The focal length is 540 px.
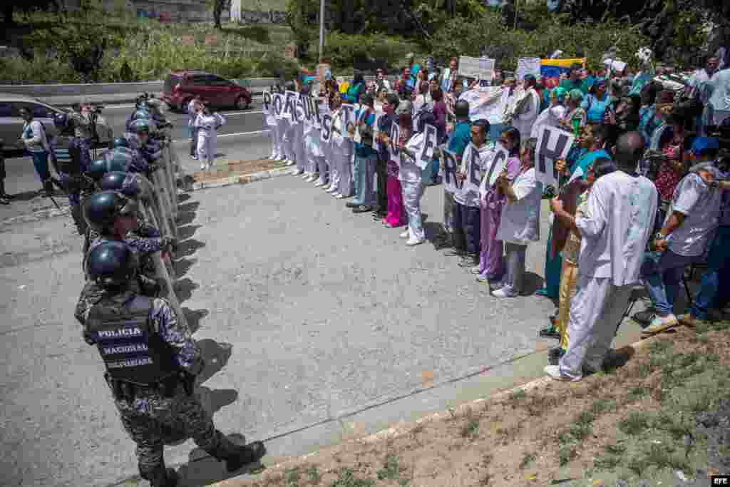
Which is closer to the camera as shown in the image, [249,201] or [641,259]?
[641,259]

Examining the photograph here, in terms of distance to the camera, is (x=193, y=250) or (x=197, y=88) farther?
(x=197, y=88)

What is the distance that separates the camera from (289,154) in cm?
1322

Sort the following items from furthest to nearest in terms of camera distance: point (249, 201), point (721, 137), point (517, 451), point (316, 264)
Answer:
point (249, 201) → point (316, 264) → point (721, 137) → point (517, 451)

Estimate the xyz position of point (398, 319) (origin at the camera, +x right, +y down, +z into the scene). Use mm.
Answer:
(391, 892, 6355)

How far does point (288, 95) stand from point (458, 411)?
29.9 feet

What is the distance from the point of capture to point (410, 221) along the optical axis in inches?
330

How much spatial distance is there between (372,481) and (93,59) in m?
28.2

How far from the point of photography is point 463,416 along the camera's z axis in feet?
14.8

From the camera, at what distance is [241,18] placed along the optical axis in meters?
51.4

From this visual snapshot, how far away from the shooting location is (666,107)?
713 centimetres

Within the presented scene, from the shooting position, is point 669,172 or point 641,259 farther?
point 669,172

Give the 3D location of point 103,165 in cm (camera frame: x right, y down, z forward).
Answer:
(-313, -94, 644)

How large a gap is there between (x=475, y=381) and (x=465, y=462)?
4.67 ft

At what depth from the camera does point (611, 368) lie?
192 inches

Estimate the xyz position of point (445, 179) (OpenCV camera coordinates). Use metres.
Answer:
(1.14, -0.91, 7.60)

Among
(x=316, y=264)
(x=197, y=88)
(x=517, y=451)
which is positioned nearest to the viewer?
(x=517, y=451)

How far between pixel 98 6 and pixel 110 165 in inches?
1721

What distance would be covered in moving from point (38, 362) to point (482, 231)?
5.51m

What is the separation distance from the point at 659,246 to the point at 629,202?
1.26 m

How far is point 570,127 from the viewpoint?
28.6 feet

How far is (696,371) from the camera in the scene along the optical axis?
4.32m

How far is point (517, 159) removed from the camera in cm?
620
